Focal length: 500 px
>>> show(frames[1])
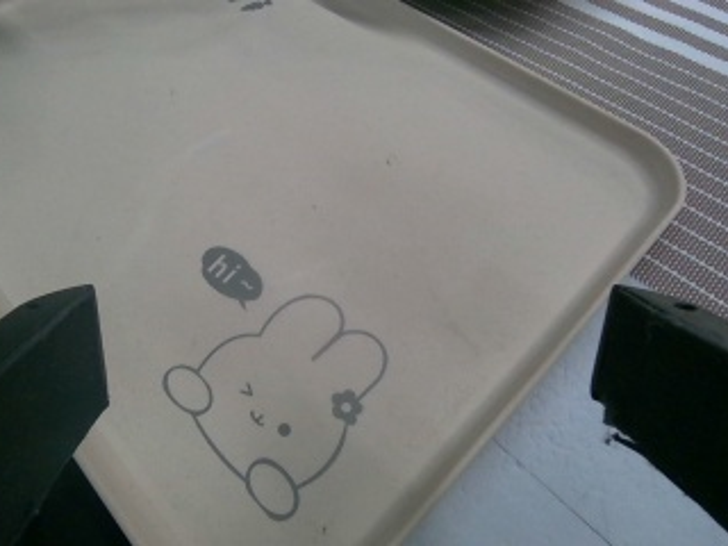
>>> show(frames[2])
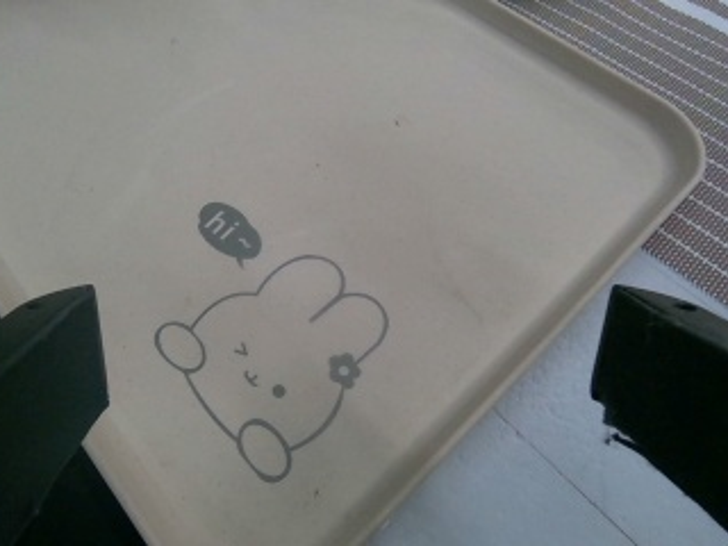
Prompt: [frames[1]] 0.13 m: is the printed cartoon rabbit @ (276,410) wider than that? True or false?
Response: false

